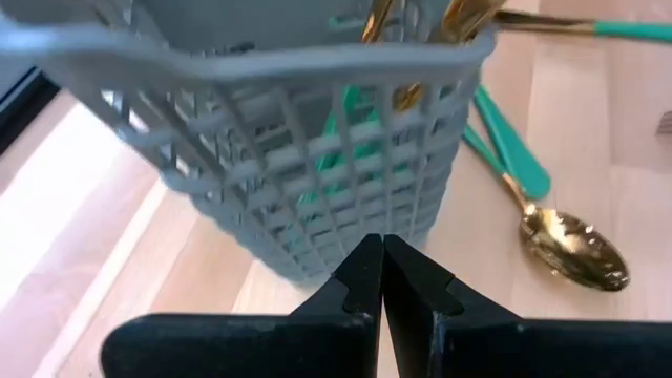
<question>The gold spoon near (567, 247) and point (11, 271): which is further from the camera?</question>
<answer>point (11, 271)</answer>
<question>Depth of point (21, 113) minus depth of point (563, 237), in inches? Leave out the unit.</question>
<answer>4.2</answer>
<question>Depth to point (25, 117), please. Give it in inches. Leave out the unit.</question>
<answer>11.0</answer>
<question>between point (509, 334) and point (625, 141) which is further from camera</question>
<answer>point (625, 141)</answer>
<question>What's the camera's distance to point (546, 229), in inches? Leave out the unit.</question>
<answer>7.0</answer>
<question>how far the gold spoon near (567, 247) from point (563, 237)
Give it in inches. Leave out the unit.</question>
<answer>0.2</answer>
